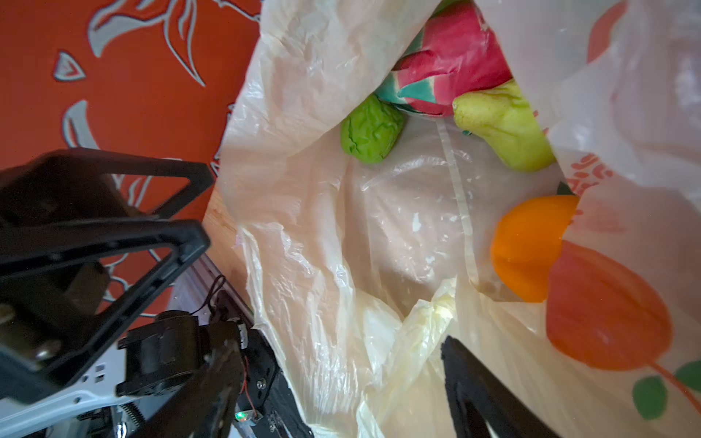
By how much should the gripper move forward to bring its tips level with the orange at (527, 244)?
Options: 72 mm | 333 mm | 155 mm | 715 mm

72 mm

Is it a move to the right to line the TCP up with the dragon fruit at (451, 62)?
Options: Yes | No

Yes

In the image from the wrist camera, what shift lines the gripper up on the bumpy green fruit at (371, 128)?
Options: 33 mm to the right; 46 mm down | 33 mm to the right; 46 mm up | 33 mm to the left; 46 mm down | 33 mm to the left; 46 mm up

33 mm to the right; 46 mm up

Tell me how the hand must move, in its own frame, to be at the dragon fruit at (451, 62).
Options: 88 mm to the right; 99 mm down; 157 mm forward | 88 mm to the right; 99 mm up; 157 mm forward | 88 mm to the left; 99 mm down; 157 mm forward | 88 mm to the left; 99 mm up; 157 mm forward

88 mm to the right; 99 mm up; 157 mm forward

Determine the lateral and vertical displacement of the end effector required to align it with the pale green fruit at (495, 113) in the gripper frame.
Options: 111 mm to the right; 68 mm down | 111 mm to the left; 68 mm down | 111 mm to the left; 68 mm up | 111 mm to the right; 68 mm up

111 mm to the right; 68 mm up

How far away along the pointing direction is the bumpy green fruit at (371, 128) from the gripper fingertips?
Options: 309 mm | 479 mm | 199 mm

199 mm

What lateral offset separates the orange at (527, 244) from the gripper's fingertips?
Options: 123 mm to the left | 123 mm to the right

123 mm to the right

